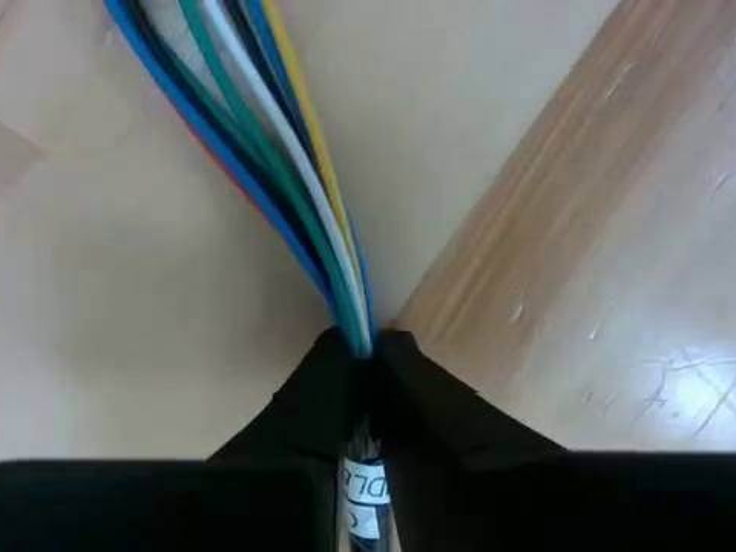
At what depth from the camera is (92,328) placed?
0.294ft

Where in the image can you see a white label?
[364,489]

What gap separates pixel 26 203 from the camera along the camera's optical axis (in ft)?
0.27

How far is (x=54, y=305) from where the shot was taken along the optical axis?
0.288 ft

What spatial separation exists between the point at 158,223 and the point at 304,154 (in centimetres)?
2.9

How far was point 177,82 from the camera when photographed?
83mm

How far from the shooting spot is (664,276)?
100mm

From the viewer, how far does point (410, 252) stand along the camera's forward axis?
94mm

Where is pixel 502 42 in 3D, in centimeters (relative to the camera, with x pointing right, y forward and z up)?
(2.2, 8.6, 3.9)

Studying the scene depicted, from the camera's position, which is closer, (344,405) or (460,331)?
(344,405)

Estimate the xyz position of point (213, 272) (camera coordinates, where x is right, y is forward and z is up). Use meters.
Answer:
(-0.028, 0.089, 0.001)

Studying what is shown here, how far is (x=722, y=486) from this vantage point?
3.7 centimetres

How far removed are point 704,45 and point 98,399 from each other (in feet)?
0.42

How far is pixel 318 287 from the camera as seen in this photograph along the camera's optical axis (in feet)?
0.30

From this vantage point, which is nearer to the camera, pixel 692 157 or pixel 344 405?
pixel 344 405

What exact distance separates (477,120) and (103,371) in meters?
0.08

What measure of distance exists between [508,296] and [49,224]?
86 millimetres
